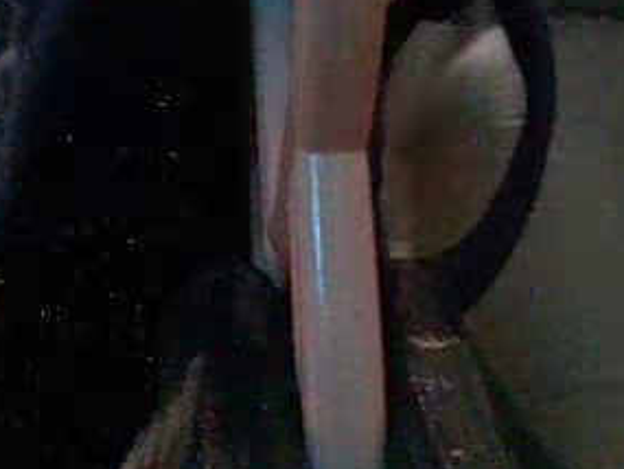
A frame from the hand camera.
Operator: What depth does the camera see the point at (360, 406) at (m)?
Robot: approximately 0.067 m
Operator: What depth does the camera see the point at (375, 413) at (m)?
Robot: approximately 0.067 m
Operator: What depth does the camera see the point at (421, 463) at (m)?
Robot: approximately 0.063 m
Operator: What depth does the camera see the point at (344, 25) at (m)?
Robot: approximately 0.072 m
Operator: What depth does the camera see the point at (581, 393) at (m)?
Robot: approximately 0.500 m
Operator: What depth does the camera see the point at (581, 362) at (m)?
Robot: approximately 0.512 m
